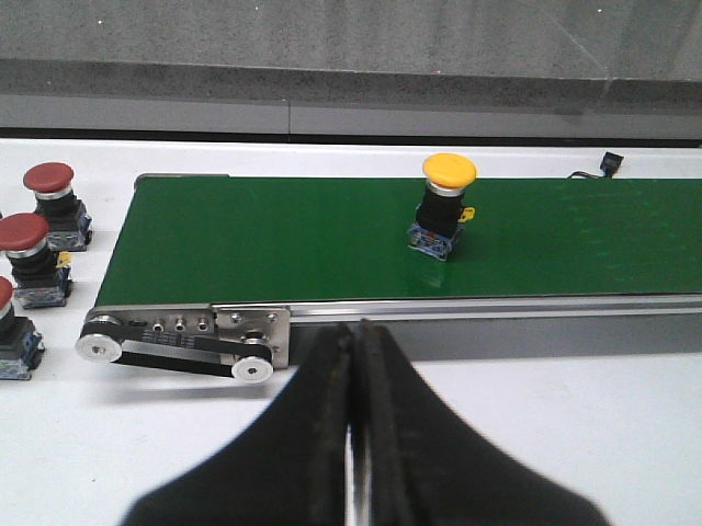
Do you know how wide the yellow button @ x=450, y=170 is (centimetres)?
3.8 cm
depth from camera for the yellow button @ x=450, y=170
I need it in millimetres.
383 mm
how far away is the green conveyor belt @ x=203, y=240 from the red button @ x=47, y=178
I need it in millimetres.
149 mm
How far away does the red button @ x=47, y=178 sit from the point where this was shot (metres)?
0.442 m
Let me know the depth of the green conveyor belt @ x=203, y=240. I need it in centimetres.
40.7 cm
